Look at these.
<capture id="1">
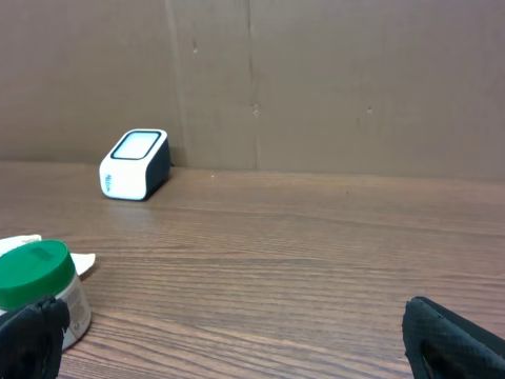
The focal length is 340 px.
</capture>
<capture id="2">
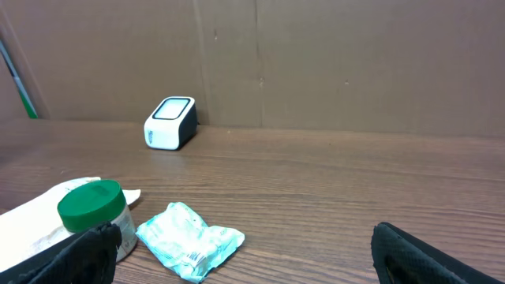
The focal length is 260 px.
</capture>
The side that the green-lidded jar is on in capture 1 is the left.
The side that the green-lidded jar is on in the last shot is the left.
